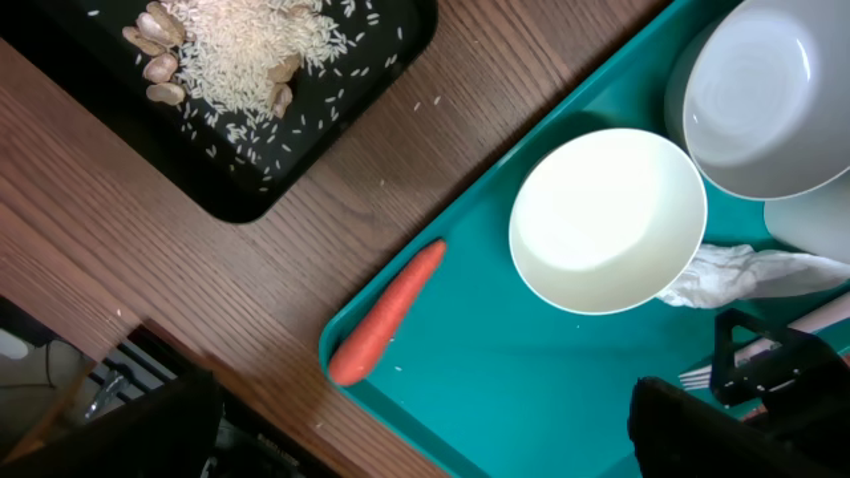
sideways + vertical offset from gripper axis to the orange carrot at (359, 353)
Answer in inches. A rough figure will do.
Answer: 2 in left, then 6 in down
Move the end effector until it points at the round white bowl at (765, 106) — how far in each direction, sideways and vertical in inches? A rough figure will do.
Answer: 9 in right, then 1 in up
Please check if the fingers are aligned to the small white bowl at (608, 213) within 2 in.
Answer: No
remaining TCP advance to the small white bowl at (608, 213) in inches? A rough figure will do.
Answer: Roughly 8 in
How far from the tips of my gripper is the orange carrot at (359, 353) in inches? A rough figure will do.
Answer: Roughly 9 in
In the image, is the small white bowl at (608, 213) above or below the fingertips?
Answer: Above
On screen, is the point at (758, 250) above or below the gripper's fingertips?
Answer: Above
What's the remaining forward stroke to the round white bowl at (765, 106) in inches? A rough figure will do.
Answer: Roughly 9 in
